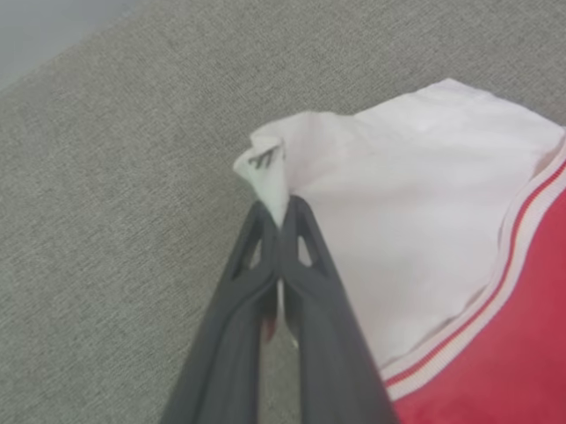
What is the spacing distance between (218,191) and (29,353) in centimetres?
10.8

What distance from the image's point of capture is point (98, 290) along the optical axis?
19.9 centimetres

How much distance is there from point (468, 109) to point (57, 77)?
0.22m

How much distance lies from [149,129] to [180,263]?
7.0 centimetres

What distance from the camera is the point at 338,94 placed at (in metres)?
0.21

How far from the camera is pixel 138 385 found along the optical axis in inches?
7.46

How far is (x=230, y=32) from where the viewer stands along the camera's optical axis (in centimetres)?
22.7

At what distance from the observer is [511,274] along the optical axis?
7.47 inches

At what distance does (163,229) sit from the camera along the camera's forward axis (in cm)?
20.3

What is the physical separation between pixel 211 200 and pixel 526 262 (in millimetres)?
146

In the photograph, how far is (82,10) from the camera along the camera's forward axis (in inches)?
14.42

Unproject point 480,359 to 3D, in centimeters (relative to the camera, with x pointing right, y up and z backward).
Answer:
(8.2, -6.1, -17.9)

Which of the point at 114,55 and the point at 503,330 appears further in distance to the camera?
the point at 114,55

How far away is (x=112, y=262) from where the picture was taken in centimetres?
20.1

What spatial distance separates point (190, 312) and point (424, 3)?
19.6cm

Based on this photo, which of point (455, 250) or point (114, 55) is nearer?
point (455, 250)

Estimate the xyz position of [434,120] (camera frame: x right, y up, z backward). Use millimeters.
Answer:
(75, 45, -206)

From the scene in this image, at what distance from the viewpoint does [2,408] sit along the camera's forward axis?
7.57 inches

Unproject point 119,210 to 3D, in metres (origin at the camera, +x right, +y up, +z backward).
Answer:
(-0.077, 0.001, -0.207)

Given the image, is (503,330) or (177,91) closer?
(503,330)

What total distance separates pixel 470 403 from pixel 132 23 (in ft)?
0.82
